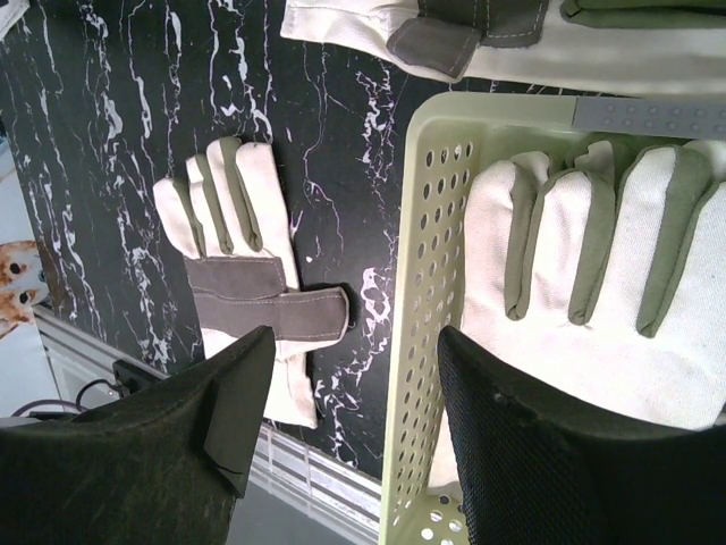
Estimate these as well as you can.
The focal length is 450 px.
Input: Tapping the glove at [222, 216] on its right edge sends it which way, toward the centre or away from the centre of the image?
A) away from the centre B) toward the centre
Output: A) away from the centre
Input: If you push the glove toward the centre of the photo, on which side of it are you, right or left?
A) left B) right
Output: A) left
